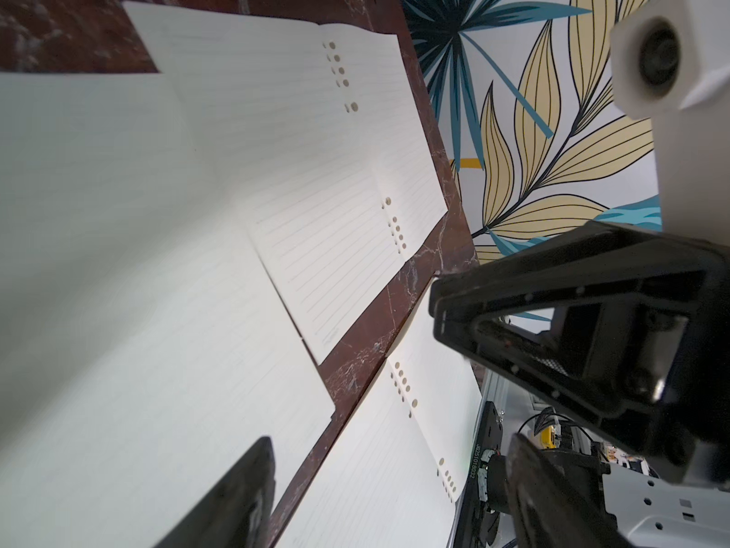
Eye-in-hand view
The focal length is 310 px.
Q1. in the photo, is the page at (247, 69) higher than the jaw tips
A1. Yep.

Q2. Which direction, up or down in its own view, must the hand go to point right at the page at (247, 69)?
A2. up

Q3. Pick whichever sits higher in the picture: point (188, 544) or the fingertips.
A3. The fingertips.

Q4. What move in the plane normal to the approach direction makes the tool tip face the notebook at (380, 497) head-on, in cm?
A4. 0.8 left, 18.6 down

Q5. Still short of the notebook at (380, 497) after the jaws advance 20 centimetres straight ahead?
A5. Nope.

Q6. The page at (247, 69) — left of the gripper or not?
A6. Yep.

